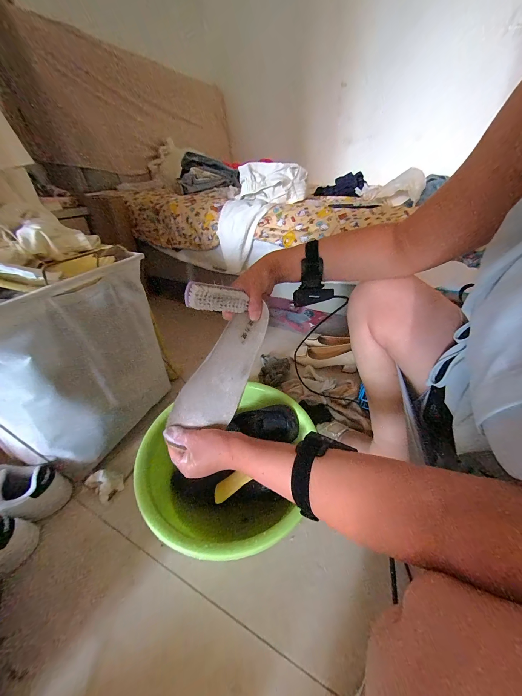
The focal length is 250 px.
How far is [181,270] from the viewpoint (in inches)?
47.23

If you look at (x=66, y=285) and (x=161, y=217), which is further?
(x=161, y=217)

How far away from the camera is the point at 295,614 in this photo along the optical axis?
0.416 meters

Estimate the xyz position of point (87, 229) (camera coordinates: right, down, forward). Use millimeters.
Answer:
(-877, -597, 1243)

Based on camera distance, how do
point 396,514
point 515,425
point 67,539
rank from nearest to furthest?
point 515,425 < point 396,514 < point 67,539

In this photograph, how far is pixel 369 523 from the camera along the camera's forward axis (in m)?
0.218

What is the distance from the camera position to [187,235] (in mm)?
1086

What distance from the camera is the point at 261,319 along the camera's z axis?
0.397 meters

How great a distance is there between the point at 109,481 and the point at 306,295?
1.961 feet

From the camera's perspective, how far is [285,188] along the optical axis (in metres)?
0.964

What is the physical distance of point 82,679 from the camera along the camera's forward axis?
36.0cm

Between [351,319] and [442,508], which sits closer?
[442,508]

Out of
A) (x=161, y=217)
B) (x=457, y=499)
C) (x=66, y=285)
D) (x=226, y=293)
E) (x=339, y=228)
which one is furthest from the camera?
(x=161, y=217)

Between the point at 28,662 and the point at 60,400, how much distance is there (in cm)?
38.4

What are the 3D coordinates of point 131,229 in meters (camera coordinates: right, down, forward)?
(-0.639, -0.585, 1.211)

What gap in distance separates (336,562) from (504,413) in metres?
0.453

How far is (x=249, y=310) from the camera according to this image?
15.50 inches

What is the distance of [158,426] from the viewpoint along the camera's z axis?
532mm

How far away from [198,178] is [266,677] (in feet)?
5.402

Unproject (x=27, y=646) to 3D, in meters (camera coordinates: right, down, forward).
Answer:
(-0.362, 0.463, 0.382)

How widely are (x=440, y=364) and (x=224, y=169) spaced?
151.5 centimetres

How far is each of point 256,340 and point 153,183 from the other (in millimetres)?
1833
